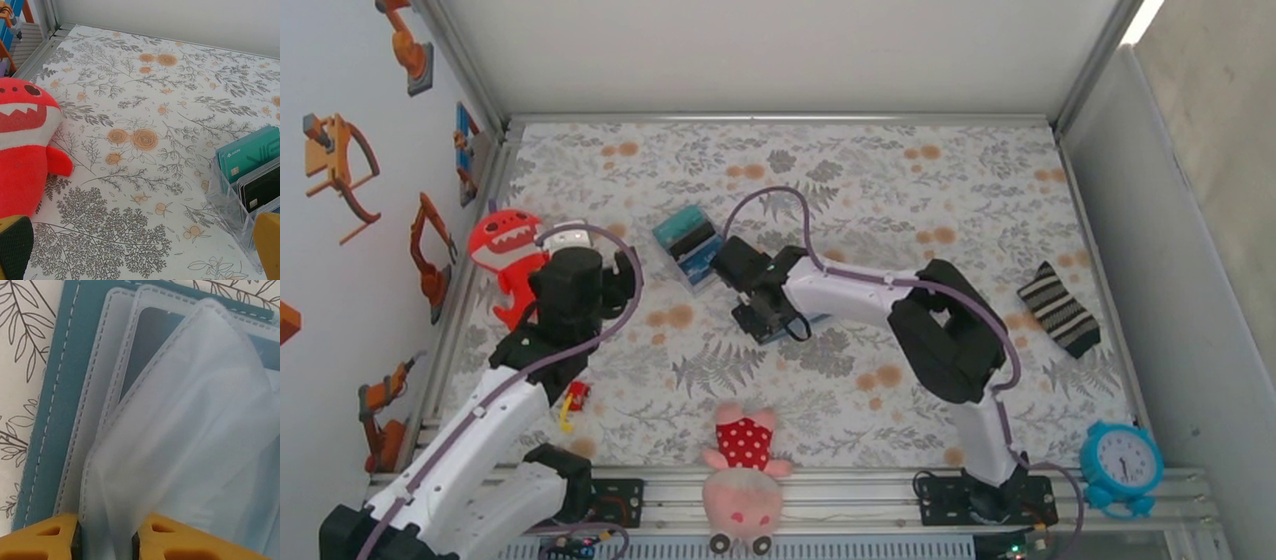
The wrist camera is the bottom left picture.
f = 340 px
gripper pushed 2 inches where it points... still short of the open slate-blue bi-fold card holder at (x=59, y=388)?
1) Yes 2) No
2
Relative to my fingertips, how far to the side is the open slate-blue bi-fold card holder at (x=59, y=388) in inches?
0.5 inches left
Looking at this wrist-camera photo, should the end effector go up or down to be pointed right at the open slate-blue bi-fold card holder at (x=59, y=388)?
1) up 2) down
1
